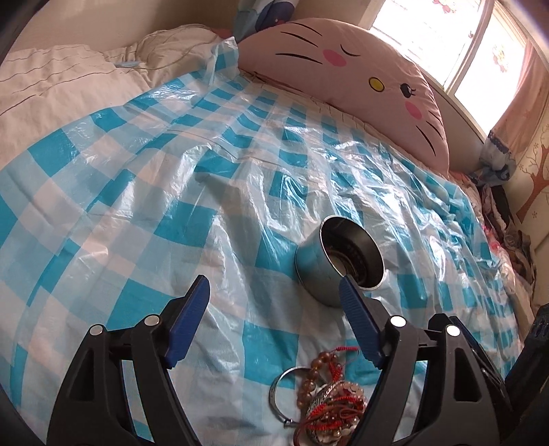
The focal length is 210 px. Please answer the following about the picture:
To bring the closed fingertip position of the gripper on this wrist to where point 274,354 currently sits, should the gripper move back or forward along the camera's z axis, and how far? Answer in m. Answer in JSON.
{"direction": "forward", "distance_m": 0.025}

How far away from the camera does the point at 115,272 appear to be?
0.468 feet

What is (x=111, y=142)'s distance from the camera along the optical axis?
0.655 feet

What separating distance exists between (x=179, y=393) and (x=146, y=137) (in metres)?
0.31

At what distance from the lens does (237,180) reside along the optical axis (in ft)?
0.88

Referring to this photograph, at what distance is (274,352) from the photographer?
15.8 centimetres

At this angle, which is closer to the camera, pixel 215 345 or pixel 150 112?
pixel 215 345

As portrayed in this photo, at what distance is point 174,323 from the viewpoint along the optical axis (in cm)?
7.0

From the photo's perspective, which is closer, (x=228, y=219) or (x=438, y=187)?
(x=228, y=219)

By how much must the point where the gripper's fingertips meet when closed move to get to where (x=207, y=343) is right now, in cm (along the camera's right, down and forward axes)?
(-4.8, 5.3, 0.1)

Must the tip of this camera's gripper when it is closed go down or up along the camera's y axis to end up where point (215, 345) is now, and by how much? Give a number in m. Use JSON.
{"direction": "down", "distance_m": 0.055}

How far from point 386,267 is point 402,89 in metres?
0.81

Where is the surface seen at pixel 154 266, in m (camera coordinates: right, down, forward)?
(-0.107, 0.039, 0.168)

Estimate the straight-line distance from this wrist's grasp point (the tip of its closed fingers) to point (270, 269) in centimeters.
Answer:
7.6

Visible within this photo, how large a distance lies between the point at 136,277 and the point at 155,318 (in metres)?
0.11

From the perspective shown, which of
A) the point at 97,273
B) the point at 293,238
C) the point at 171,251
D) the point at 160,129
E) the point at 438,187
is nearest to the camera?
the point at 97,273

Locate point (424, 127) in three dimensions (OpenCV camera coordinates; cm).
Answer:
(65.7, -41.3, 66.9)

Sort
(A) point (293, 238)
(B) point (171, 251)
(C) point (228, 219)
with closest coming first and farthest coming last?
1. (B) point (171, 251)
2. (C) point (228, 219)
3. (A) point (293, 238)

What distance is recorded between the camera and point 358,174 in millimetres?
451

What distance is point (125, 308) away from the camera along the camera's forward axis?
5.03 inches

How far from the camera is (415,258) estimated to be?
300 mm

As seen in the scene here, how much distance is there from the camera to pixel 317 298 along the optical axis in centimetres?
21.3

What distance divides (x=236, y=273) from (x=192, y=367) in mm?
97

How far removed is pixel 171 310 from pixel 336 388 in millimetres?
155

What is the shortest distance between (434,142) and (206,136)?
0.94 metres

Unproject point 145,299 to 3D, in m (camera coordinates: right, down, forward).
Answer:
(-0.104, 0.063, 0.143)

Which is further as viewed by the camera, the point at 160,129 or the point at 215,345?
the point at 160,129
